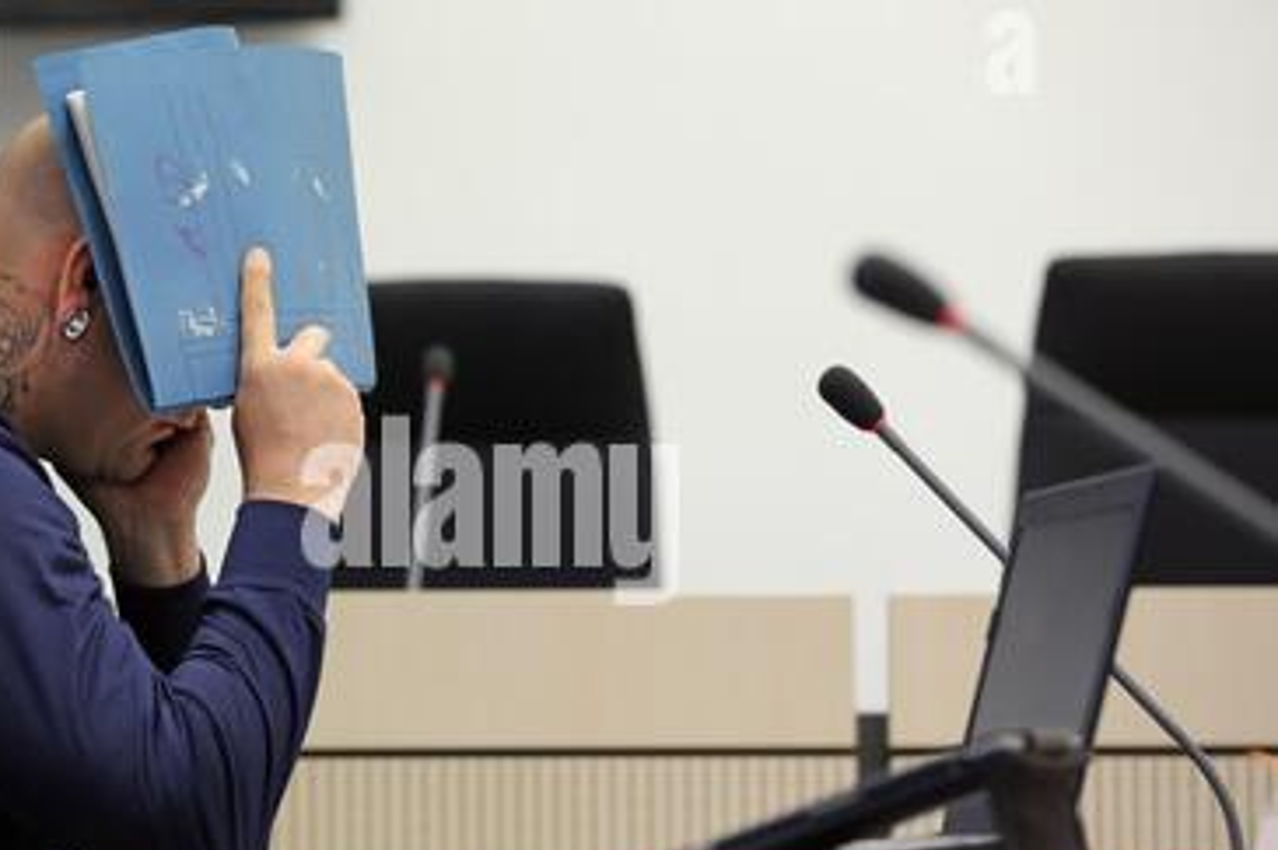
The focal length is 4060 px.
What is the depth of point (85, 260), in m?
3.070
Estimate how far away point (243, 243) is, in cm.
302.0
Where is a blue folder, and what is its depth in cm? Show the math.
Location: (211, 201)
Edges: (155, 40), (362, 390)
Span in the image = √((362 − 155)² + (390 − 40)²) = 407 px
Real span ≈ 30.0 cm
Distance = focal length × real span / span in the image = 4060 × 30.0 / 407 = 299.3 cm
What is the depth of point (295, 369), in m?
3.023
